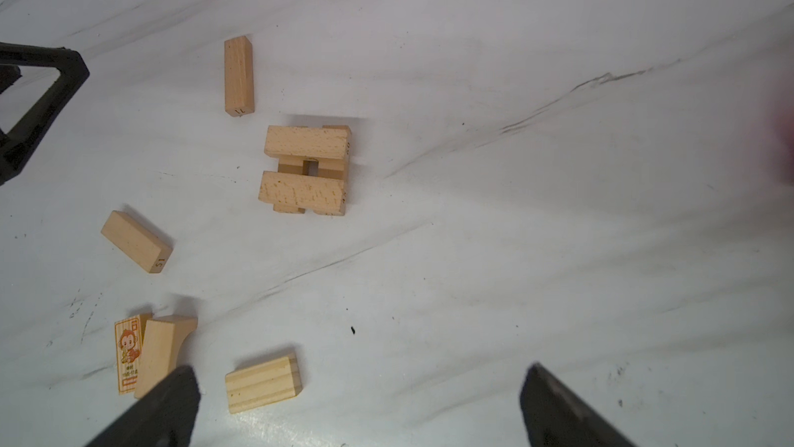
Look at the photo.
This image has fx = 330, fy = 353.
To point straight at the plain wood block @ <238, 49>, the robot's hand shifts in its camera picture up.
Along where the gripper points, the separation between its tips and the plain wood block @ <238, 49> is 307 mm.
The horizontal offset in the image from the tool tip to the plain wood block @ <238, 49> is 118 mm to the left.
